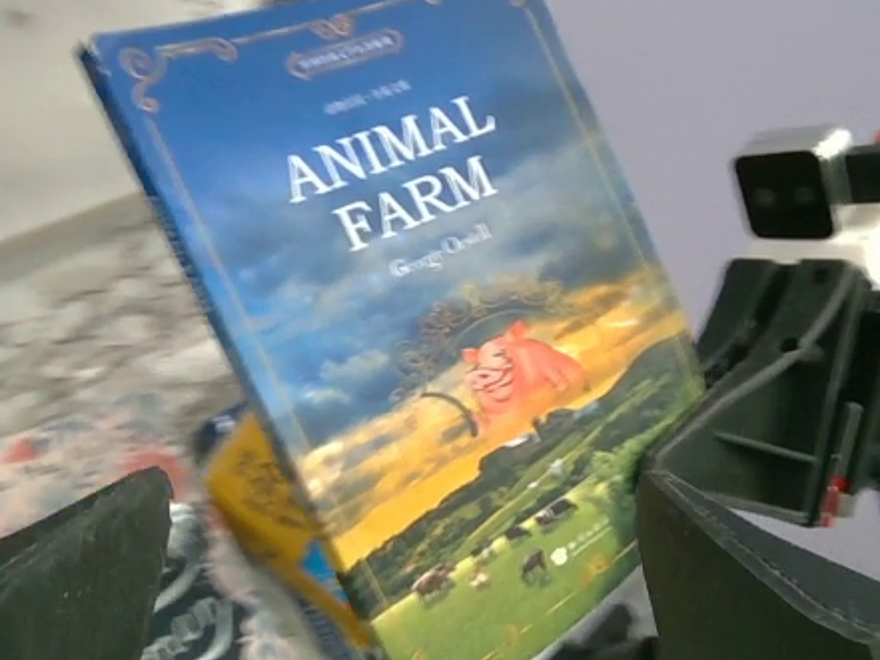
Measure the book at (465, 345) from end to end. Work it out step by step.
Physical span ≈ 20.7 cm
Edge pixels: (297, 0), (592, 606)
Span in pixels = √((592 - 297)² + (606 - 0)²) = 674 px
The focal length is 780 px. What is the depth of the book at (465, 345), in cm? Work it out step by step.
Distance from the camera = focal length · physical span / span in pixels = 780 · 20.7 / 674 = 24.0 cm
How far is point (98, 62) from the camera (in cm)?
20.7
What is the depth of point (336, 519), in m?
0.216
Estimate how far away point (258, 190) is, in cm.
21.8
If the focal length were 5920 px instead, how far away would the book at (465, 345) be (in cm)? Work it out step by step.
Distance from the camera = focal length · physical span / span in pixels = 5920 · 20.7 / 674 = 181.8 cm
